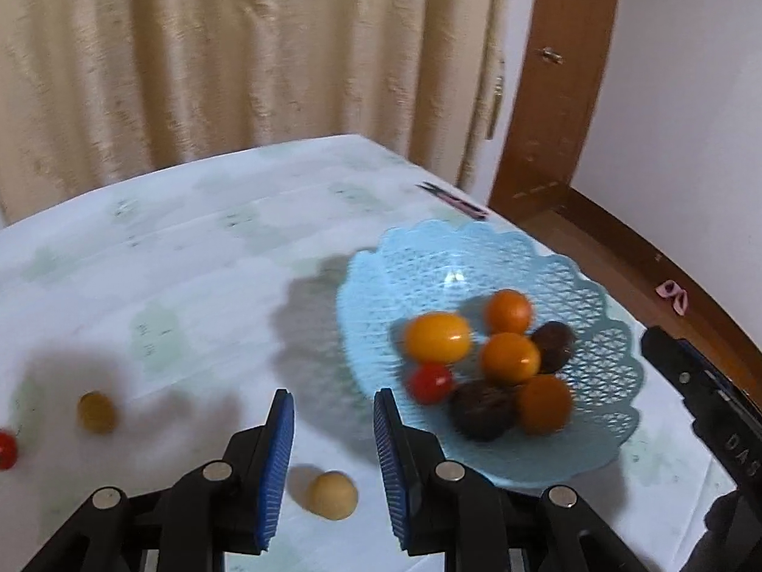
To put the light blue lattice basket seen at (429,267) at the red cherry tomato seen at (429,385), which way in the frame must it move? Select up or down.
(a) up
(b) down

b

Is the red cherry tomato seen at (429,385) narrow enough to be grasped by fingers that can open only to 10 mm?
(a) No
(b) Yes

a

Moving the yellow-orange tomato seen at (440,338) horizontally to reach the dark brown fruit seen at (555,338): right or left?
(a) left
(b) right

b

Is the light blue lattice basket seen at (429,267) to the right of the dark brown fruit seen at (555,338) or to the left of it, in the image?
(a) left
(b) right

a

Someone wants to drag the red cherry tomato seen at (429,385) to the dark brown fruit seen at (555,338). Do they drag it right or left in the picture?
(a) left
(b) right

b

